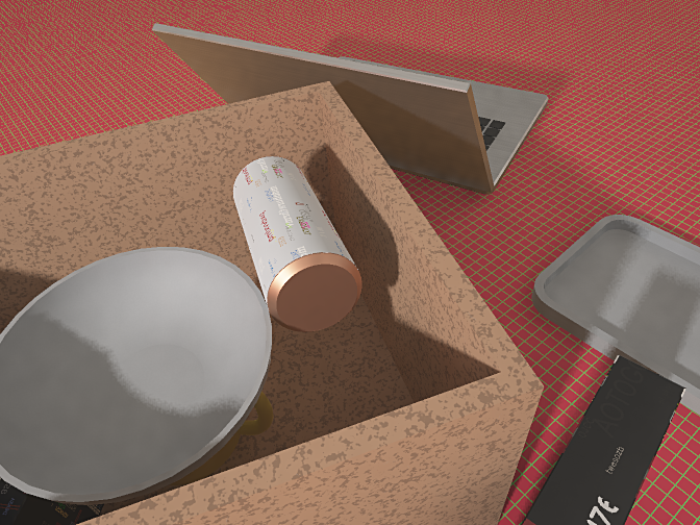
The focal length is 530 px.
**how much further back is the laptop @ (382, 103) compared to the can @ (294, 247)
Report lengths in millimeters. Answer in a sentence.**
The laptop @ (382, 103) is farther by 185 mm.

**What's the depth of point (343, 108) in this frame, in millimeters? Tell me briefly.**
Maybe 393 mm.

**What depth does the camera see the tray @ (681, 317) at, in millimeters? Tell me briefly.**
Depth: 442 mm.

**Camera distance of the bowl @ (123, 376), in millimeters? Tell me briefly.**
About 310 mm.

**Depth-wise, which is further back, point (11, 300) or point (95, 381)? Tell me briefly.**
Point (11, 300).

